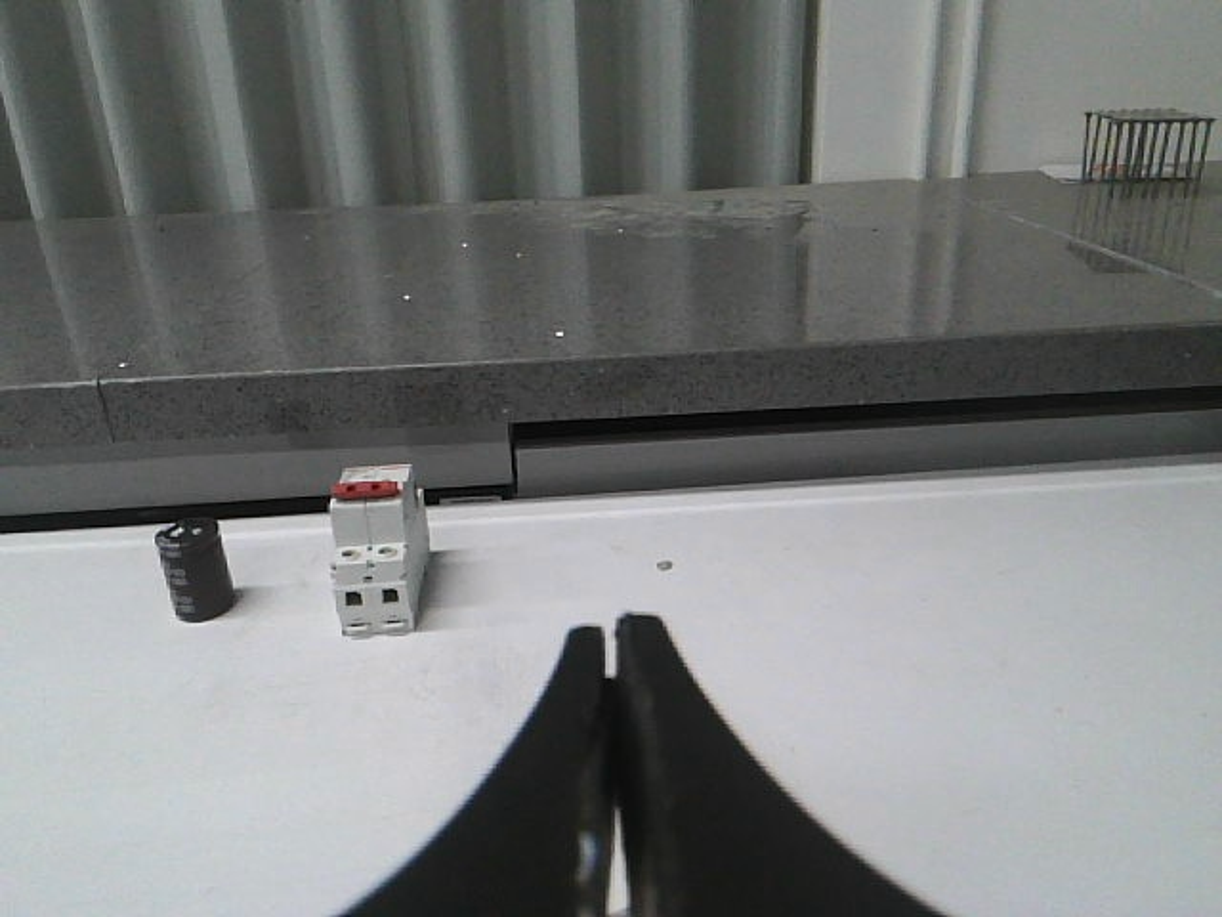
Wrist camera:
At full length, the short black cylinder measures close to 0.05 m.
